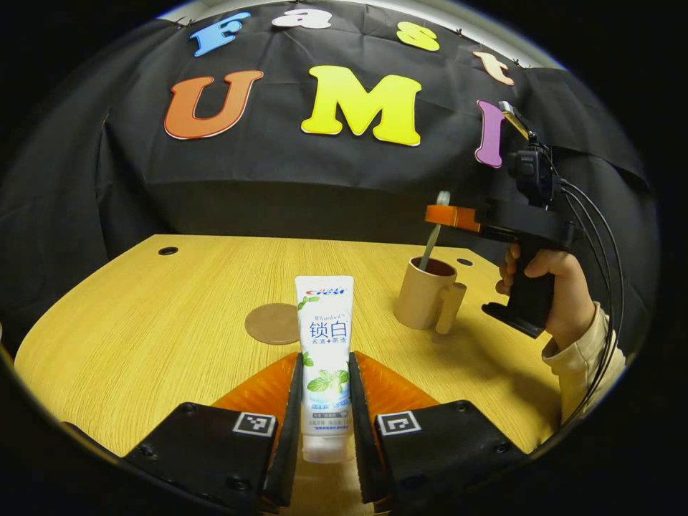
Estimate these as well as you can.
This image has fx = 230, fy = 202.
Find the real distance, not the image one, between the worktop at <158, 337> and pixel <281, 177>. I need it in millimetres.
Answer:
Approximately 500 millimeters
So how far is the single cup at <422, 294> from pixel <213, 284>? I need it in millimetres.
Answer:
Approximately 332 millimeters
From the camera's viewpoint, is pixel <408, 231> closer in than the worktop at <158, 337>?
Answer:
No
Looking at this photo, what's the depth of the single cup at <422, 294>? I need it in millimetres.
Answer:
Approximately 286 millimeters
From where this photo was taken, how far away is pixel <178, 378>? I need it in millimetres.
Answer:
Approximately 160 millimeters
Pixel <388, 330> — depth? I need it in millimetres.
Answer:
Approximately 299 millimeters
